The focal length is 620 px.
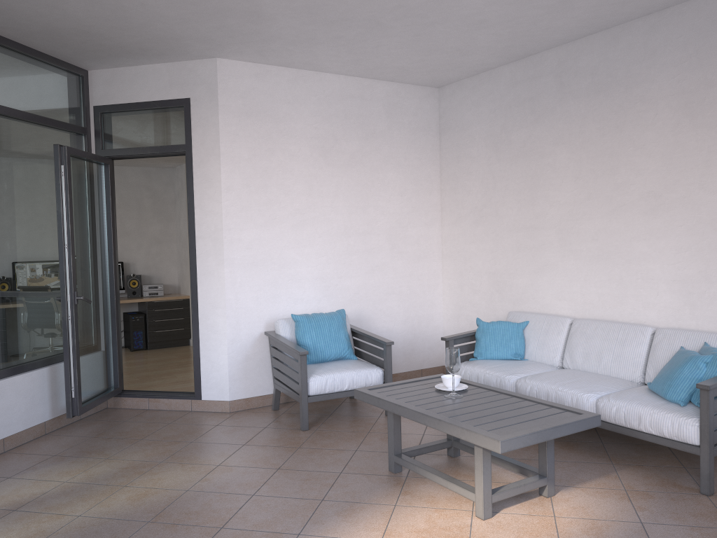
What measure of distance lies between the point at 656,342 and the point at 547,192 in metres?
1.56

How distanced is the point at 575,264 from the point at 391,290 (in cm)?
177

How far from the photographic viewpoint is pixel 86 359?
191 inches

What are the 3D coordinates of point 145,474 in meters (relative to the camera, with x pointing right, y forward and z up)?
(-1.31, 3.80, -1.26)

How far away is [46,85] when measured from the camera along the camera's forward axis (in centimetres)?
483

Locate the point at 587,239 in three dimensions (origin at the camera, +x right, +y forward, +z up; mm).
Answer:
(1772, 4799, 230)

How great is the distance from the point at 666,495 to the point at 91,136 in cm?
498

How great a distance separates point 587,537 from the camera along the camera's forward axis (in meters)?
2.86

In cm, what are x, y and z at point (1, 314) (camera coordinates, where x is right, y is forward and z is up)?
(-251, 436, -32)

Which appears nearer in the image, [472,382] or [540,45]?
[472,382]

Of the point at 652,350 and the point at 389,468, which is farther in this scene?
the point at 652,350

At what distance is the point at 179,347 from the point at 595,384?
6549 mm

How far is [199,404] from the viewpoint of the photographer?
5.20 meters

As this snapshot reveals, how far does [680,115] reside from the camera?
413 centimetres

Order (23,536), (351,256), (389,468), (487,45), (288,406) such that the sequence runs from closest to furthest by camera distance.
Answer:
(23,536)
(389,468)
(487,45)
(288,406)
(351,256)

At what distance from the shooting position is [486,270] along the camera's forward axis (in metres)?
5.76

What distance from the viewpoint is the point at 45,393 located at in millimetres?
4675

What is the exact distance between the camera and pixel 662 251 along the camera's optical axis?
4.28m

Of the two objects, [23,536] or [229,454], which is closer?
[23,536]

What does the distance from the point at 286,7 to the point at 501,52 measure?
77.1 inches

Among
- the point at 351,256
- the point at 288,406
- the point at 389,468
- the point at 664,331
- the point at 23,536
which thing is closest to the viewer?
the point at 23,536

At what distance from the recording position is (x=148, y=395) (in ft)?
17.4

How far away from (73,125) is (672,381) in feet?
15.7
